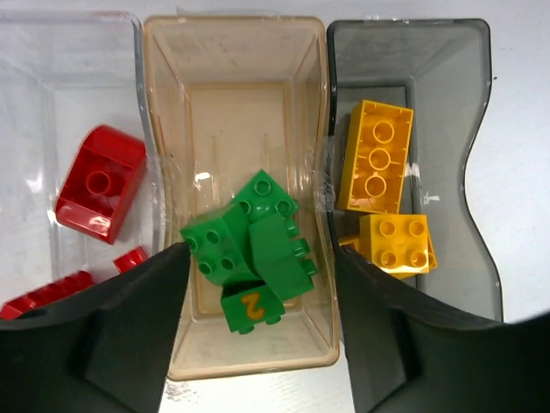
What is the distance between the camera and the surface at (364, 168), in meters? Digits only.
0.198
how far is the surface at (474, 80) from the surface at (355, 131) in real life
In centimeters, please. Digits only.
6.4
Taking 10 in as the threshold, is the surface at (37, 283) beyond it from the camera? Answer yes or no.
No.
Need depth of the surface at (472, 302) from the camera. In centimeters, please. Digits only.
23.0
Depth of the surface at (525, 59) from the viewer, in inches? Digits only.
9.1
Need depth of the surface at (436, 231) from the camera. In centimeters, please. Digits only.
22.6
